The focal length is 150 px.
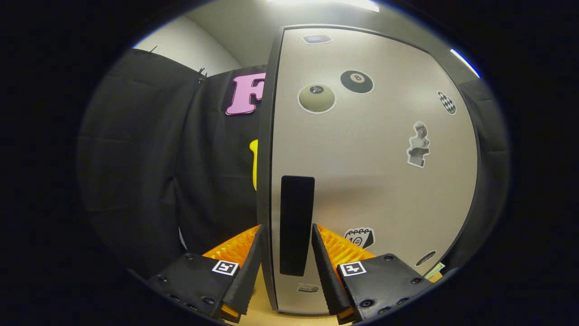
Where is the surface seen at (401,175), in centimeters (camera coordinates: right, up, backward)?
(13.2, -1.2, -13.4)

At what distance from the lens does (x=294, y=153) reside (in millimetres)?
163

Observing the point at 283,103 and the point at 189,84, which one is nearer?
the point at 283,103

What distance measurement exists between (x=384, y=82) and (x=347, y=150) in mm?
127

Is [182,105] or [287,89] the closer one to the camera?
[287,89]

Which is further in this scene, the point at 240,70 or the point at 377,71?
the point at 240,70

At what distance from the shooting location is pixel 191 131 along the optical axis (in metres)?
0.67

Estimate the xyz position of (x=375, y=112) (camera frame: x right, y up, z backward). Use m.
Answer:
(0.101, 0.073, -0.140)

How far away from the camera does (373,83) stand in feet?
0.45

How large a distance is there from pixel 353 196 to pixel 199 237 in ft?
2.79

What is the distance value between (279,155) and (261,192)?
0.05 meters

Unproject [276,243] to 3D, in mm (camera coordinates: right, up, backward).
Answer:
(-16, -103, -149)

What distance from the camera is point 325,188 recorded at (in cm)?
15.6

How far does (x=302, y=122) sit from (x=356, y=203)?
0.12m

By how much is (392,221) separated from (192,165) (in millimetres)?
830

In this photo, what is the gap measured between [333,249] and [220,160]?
2.121 feet

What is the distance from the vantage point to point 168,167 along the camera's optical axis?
2.152 feet

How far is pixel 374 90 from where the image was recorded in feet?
0.45

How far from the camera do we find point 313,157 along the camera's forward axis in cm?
15.8

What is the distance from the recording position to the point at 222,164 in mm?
619

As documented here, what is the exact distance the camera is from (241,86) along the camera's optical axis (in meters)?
0.67
